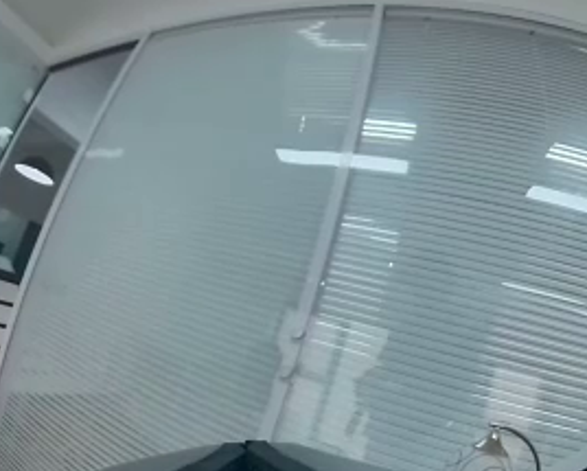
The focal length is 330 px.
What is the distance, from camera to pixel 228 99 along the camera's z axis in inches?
43.72

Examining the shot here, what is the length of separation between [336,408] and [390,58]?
1.041 metres

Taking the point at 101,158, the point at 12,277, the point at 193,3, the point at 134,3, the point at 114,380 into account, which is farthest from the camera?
the point at 12,277

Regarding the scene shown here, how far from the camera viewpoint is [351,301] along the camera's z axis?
77.4 centimetres

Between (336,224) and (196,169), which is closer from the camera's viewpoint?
(336,224)

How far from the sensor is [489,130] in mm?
856

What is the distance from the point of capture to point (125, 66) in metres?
1.380

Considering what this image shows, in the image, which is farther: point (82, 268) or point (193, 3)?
point (193, 3)

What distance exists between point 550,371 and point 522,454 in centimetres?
22.0

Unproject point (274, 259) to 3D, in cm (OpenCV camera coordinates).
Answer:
(-4.7, 6.2, 85.4)

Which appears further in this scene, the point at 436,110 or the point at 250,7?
the point at 250,7

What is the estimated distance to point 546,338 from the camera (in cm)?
63.9

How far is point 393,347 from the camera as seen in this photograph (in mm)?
713

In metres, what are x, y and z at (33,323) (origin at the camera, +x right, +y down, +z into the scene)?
(-0.961, 0.311, 0.979)

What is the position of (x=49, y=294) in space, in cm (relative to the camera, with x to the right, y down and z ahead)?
(-89.3, 20.2, 100.6)

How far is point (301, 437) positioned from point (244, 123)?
0.922 m

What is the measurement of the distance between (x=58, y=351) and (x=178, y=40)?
4.539ft

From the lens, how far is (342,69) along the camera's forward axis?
104.2 centimetres

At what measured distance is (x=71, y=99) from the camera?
1723 mm

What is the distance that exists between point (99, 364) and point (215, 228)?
1.832 feet

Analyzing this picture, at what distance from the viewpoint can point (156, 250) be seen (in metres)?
0.954

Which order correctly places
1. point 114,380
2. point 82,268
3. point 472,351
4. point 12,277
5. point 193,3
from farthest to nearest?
point 12,277 → point 193,3 → point 82,268 → point 114,380 → point 472,351

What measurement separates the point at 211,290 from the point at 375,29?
1.023m
